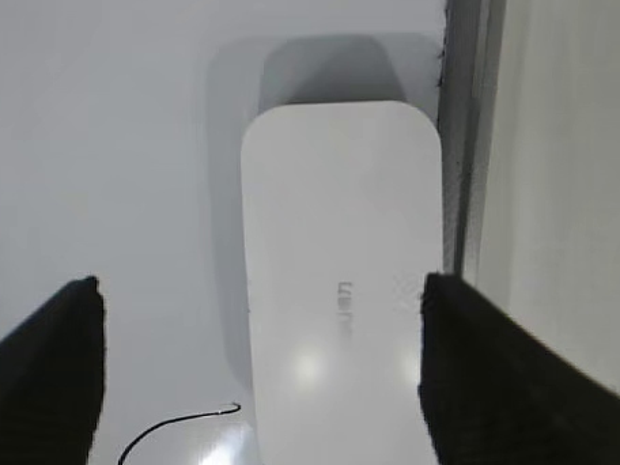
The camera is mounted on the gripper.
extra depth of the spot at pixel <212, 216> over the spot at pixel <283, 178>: 0.034 m
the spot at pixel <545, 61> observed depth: 0.223 m
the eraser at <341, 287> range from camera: 0.206 m
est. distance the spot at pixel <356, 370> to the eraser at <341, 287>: 0.029 m
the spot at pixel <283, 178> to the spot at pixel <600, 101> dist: 0.111 m
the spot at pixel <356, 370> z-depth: 0.216 m
